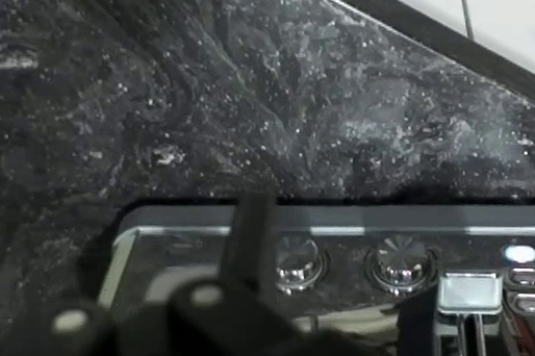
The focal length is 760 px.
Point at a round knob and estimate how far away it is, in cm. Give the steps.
Pixel: (299, 264)
Opposite edges: (300, 236), (300, 290)
Size in the image = 290 - 236 = 54 px
True size ≈ 2.8 cm
Distance = focal length * true size / size in the image = 760 * 2.8 / 54 = 39.4 cm
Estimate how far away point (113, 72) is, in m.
0.396
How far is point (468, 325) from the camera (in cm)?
38.7
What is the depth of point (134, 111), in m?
0.409
